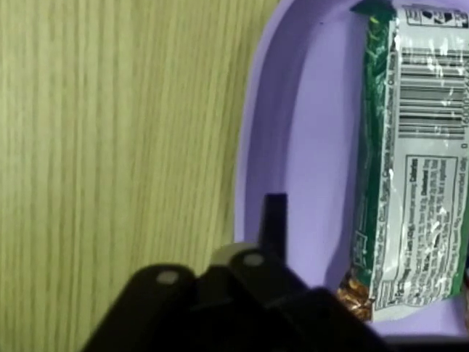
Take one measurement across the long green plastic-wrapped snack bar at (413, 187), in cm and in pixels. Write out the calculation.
True span ≈ 12.2 cm
Edges: (407, 314), (424, 4)
Apparent span = sqrt((424 - 407)^2 + (314 - 4)^2) = 310 px
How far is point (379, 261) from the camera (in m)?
0.201
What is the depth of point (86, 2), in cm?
19.8
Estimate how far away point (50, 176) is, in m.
0.209
